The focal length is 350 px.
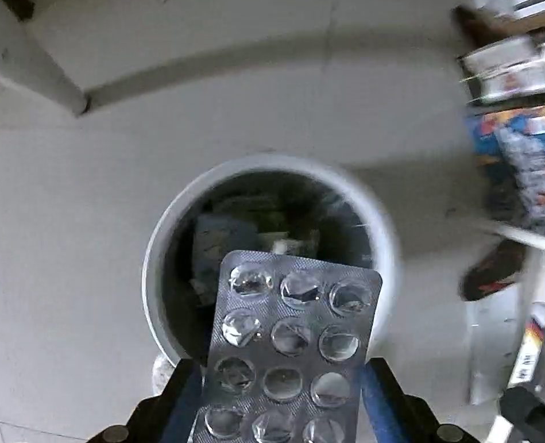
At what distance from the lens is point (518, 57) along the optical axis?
1.485 feet

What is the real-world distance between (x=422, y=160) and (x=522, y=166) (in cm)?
20.0

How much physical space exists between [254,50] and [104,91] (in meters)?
0.252

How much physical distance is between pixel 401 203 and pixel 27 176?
25.72 inches

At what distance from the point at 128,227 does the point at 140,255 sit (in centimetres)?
4.9

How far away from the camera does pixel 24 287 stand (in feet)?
1.563

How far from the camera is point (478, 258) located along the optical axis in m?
0.673

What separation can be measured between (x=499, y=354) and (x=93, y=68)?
1.053 meters

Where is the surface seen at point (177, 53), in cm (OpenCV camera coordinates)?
(-15.3, -28.3, 51.9)

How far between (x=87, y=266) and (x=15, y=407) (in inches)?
13.50

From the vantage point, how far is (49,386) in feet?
1.600

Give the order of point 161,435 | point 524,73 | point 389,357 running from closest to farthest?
1. point 161,435
2. point 524,73
3. point 389,357

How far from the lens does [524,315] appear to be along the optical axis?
72.6cm

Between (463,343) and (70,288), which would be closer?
(70,288)

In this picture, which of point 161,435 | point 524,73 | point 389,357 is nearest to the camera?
point 161,435

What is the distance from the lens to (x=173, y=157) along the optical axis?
526mm

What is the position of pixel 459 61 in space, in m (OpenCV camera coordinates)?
(0.383, -0.353, 0.610)

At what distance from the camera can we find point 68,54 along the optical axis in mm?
479

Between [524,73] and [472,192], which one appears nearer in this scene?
[524,73]

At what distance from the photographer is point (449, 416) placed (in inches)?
27.32

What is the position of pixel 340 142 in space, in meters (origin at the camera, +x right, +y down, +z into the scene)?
(0.114, -0.137, 0.585)

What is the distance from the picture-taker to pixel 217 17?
20.82 inches
